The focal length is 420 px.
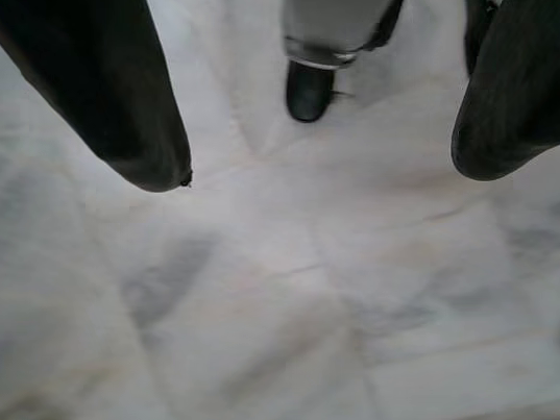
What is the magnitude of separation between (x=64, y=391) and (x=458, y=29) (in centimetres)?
94.4

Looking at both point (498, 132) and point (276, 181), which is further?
point (276, 181)

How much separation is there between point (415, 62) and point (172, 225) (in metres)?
0.454

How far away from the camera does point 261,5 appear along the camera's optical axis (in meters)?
0.636

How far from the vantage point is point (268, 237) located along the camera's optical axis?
667 millimetres

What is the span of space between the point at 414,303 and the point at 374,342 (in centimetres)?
9.0

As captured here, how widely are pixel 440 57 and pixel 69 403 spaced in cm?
90.8

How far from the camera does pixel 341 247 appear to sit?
666 millimetres

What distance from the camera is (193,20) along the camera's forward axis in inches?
25.56

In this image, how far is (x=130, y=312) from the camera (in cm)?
71.0

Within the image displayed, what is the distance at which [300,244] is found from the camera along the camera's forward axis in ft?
2.187

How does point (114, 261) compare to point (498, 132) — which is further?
point (114, 261)

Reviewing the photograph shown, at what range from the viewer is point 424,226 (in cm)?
65.1

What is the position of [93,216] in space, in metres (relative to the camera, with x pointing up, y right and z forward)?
(-0.010, -0.304, 0.694)

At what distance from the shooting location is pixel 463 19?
2.053 ft

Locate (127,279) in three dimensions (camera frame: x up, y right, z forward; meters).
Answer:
(-0.115, -0.251, 0.698)

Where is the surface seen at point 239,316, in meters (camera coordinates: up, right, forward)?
(-0.172, -0.066, 0.680)

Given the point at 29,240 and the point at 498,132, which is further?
the point at 29,240

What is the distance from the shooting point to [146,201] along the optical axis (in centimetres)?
67.6

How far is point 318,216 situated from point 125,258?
1.057 ft

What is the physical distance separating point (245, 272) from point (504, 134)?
0.612 m
